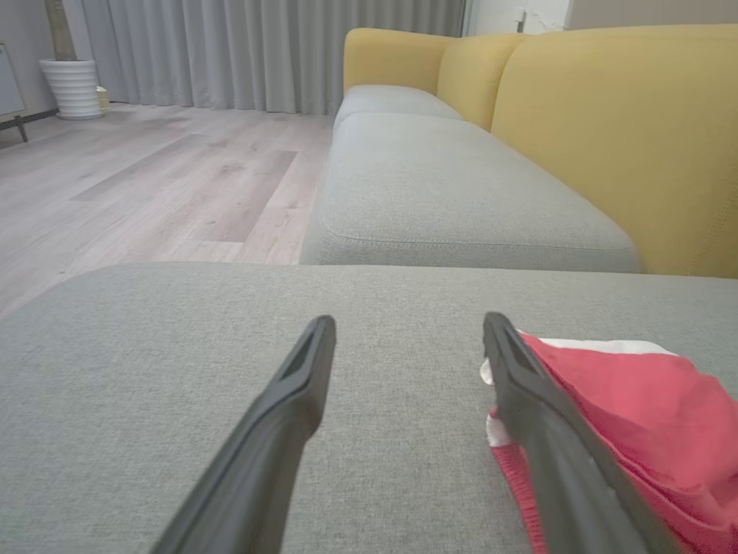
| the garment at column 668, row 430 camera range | 15.9 cm |
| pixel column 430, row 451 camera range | 20.4 cm |
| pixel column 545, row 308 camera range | 32.9 cm |
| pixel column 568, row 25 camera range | 149.7 cm |
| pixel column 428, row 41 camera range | 248.3 cm |
